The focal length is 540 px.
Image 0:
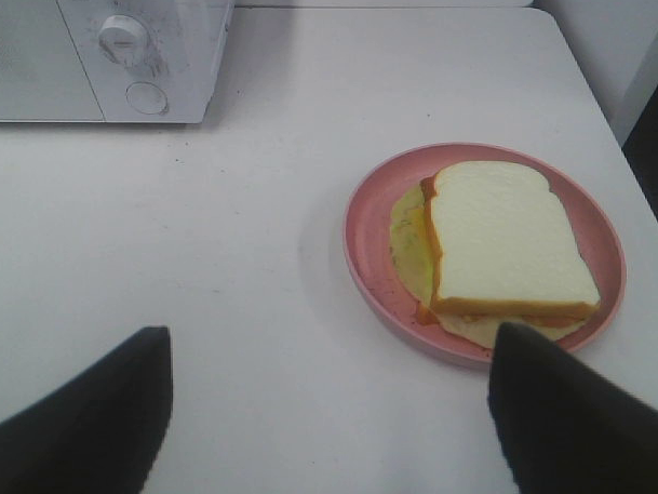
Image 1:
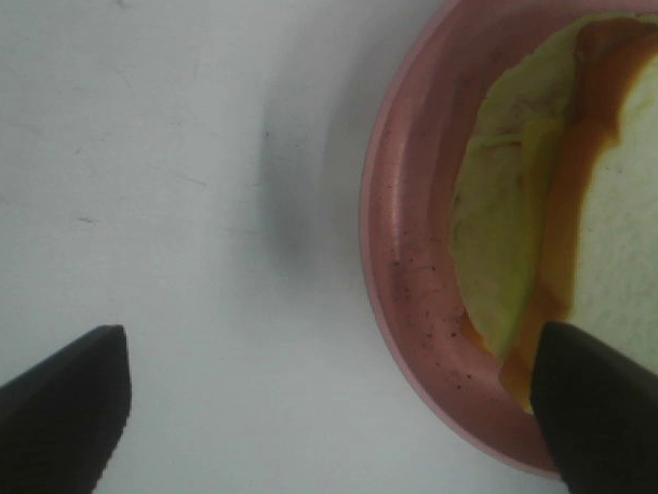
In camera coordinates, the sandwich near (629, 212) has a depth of 0.168 m.
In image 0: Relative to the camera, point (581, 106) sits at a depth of 0.553 m.
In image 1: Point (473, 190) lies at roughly 0.195 m from the camera.
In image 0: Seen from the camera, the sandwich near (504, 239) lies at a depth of 0.386 m.
